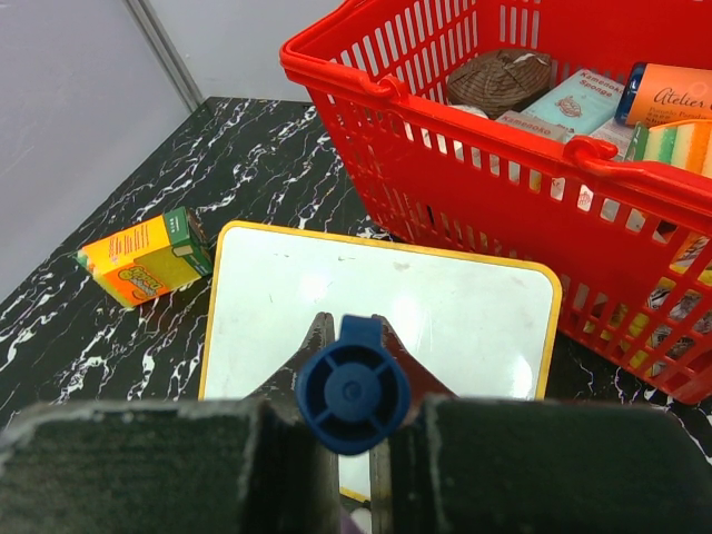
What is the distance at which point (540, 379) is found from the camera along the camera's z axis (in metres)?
0.308

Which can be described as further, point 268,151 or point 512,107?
point 268,151

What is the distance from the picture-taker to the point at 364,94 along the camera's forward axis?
329 millimetres

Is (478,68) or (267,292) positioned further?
(478,68)

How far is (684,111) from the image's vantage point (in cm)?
38.2

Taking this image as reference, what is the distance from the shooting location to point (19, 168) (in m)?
0.659

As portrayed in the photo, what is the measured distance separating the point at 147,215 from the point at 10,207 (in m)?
0.198

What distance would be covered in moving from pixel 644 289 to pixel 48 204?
0.824m

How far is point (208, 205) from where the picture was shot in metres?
0.675

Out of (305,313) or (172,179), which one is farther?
(172,179)

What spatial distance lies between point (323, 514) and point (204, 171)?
2.419ft

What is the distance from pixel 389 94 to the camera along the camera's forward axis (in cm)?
30.8

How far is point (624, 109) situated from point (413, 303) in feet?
0.972

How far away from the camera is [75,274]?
0.646 metres

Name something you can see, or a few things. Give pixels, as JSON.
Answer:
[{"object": "blue marker", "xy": [353, 384]}]

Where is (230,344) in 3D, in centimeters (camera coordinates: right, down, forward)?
(-11.3, 6.3, 37.9)

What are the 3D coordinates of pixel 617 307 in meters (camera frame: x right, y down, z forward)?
(0.192, 0.027, 0.322)

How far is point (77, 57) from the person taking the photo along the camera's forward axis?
69.8 cm
